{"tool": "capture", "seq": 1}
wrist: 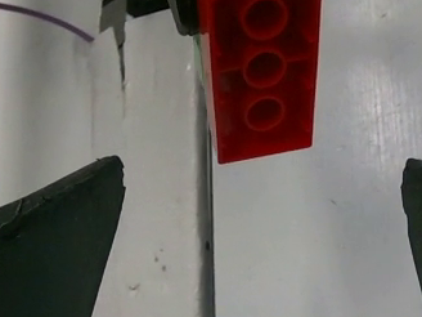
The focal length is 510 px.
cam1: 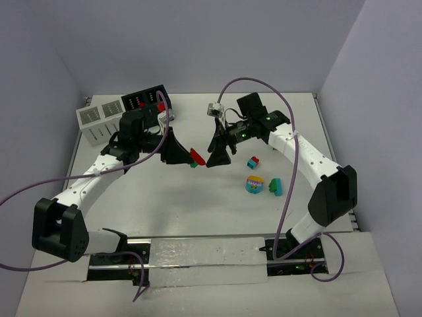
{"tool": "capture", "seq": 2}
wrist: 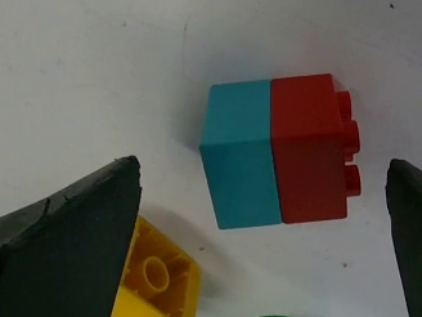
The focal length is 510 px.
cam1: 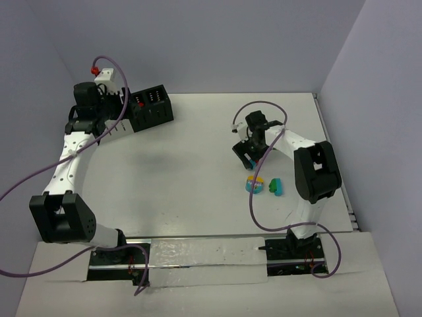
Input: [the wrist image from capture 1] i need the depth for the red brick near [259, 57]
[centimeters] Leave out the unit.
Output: 14
